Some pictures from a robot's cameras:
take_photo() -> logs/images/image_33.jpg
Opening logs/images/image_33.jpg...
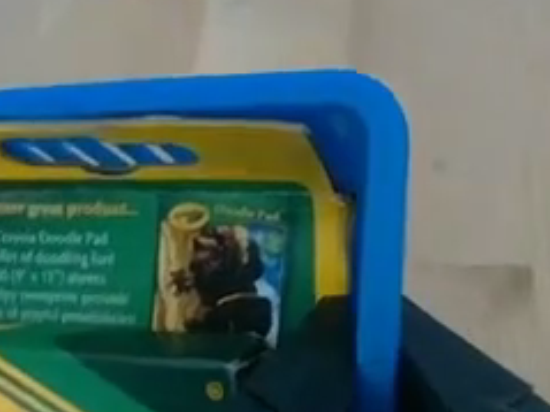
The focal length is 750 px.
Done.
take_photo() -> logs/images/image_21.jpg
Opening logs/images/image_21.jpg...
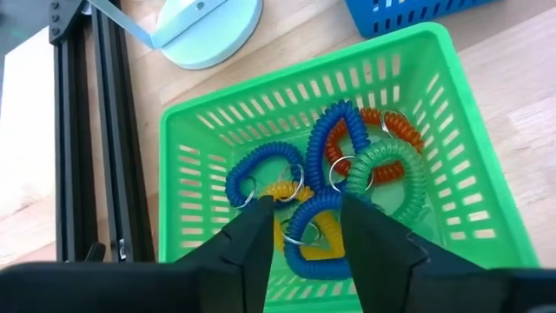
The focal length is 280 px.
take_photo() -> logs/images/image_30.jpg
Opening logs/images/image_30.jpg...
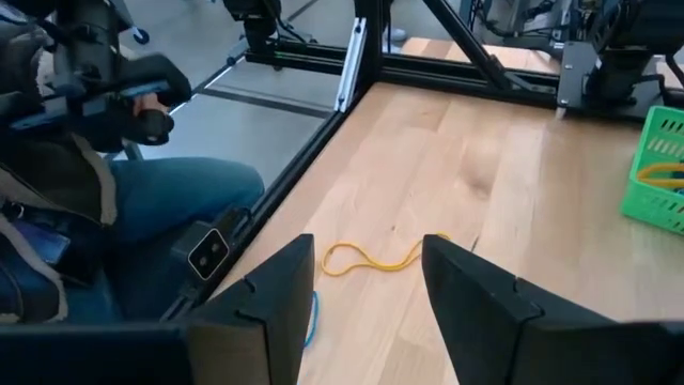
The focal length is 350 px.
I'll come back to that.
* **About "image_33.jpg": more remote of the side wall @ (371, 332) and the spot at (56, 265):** spot at (56, 265)
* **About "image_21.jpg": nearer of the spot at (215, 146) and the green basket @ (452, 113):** green basket @ (452, 113)
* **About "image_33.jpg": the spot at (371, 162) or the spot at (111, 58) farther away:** spot at (111, 58)
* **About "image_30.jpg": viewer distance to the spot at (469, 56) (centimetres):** 52
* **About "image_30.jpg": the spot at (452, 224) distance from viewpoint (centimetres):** 39
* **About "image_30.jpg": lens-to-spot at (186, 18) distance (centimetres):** 344
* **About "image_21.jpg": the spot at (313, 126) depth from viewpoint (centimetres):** 17
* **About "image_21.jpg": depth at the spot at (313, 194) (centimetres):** 16
